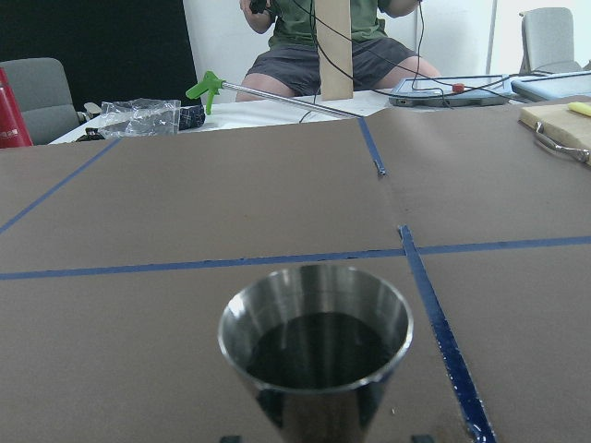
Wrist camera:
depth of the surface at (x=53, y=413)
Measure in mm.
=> 235 mm.
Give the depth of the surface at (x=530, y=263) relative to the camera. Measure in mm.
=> 310 mm.
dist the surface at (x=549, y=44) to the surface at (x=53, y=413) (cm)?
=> 227.9 cm.
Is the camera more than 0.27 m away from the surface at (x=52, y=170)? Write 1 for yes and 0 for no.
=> 1
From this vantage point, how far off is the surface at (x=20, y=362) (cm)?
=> 27.3 cm.
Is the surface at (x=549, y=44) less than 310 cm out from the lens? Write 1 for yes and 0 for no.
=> 1
